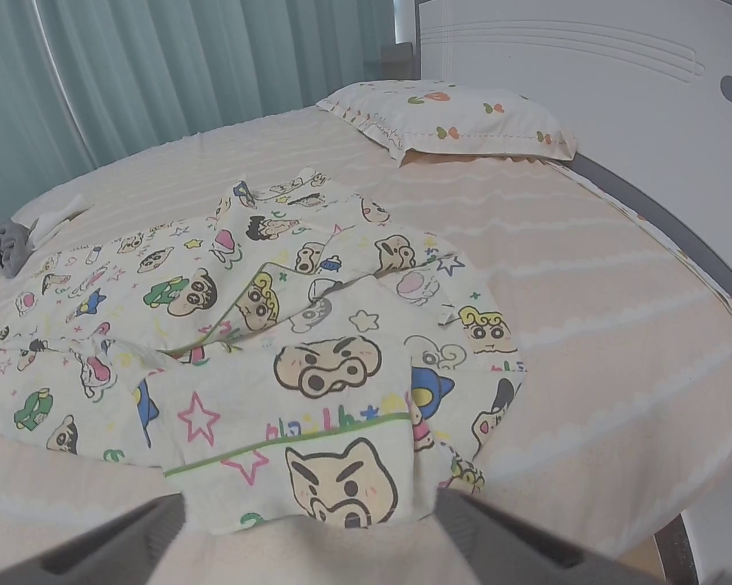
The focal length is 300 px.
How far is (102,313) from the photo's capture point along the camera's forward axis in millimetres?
235

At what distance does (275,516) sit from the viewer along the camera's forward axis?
11.9cm

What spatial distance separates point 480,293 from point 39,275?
600 mm

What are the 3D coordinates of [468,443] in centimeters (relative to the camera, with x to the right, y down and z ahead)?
(5.8, 7.7, 14.4)

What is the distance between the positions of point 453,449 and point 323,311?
141mm

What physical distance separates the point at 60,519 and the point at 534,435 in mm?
317

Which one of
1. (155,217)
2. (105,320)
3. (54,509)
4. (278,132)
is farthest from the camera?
(278,132)

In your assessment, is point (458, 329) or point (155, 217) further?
point (155, 217)

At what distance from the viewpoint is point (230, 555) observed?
0.337 ft

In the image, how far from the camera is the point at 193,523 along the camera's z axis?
0.110 meters

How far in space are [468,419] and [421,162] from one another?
453 mm

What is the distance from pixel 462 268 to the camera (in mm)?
256

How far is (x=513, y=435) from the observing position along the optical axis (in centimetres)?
16.2

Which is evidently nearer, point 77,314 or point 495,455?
point 495,455

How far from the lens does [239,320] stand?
0.208m

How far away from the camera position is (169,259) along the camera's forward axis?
0.299m

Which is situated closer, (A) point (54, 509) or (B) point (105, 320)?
(A) point (54, 509)

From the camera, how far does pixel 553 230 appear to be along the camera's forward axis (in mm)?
352

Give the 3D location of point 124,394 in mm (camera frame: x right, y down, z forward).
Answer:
(-165, 65, 152)

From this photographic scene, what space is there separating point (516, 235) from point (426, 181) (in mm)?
162

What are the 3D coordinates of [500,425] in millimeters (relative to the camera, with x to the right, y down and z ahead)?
(86, 77, 166)

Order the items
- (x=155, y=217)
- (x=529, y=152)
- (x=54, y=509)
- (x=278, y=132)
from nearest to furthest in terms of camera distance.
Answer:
(x=54, y=509), (x=155, y=217), (x=529, y=152), (x=278, y=132)

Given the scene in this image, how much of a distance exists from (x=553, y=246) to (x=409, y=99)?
1.336 feet
